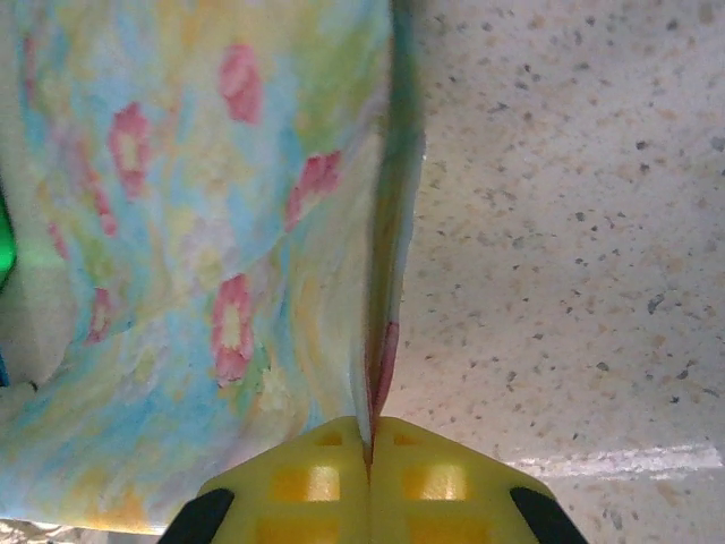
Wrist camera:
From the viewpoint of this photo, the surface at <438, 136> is 13.7 centimetres away.
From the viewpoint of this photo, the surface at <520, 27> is 11.7 centimetres away.
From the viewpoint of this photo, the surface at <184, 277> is 24.8 centimetres away.
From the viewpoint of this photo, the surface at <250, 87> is 18.4 centimetres away.
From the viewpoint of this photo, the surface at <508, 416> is 13.7 centimetres away.
